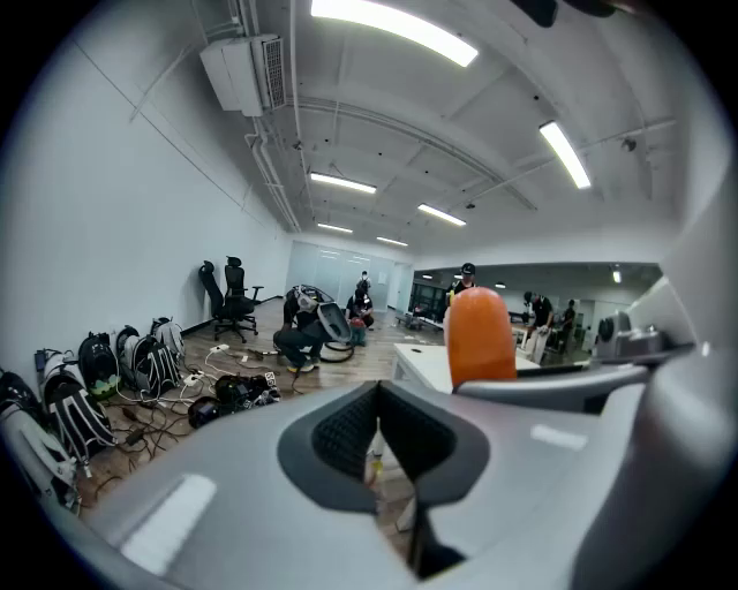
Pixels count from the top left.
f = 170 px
How much extra distance from the camera does pixel x=364, y=224 have compared with the sausage at x=480, y=335?
5.52 m

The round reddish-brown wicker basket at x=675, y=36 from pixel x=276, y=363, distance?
not visible

How far does pixel x=243, y=227 sit from pixel x=461, y=249?
5.47 m

